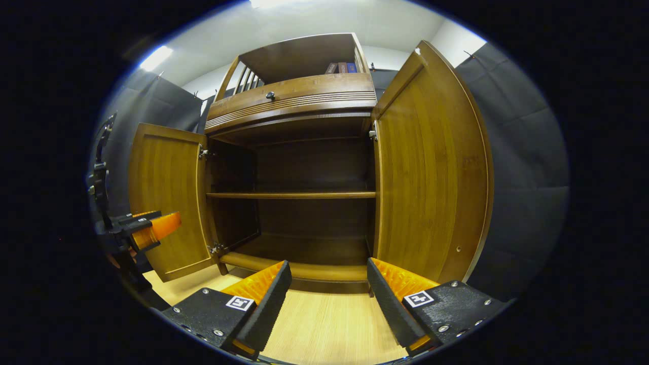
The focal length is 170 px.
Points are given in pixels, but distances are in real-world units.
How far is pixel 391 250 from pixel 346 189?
1.636ft

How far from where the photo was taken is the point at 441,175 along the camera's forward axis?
13.7 centimetres

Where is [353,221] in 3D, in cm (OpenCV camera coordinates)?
(13.9, 20.1, 78.3)

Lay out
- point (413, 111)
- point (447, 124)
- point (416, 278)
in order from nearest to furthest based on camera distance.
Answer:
point (416, 278)
point (447, 124)
point (413, 111)

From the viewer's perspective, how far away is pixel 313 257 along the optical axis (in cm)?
59.0

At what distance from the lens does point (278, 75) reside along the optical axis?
0.779 metres

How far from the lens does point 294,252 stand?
63.8cm

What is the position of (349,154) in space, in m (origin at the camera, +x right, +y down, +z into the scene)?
(0.115, -0.172, 0.764)

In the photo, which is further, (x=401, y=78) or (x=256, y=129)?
(x=256, y=129)

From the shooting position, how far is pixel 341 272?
1.524 feet

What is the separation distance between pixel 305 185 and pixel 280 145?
27.6 centimetres

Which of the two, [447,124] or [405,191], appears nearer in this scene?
[447,124]

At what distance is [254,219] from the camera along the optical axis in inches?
31.62

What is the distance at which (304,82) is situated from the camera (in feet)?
1.325

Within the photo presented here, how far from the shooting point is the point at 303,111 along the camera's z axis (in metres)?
0.400

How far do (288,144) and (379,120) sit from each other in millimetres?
569

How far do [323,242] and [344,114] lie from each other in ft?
2.142

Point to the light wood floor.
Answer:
(324, 324)
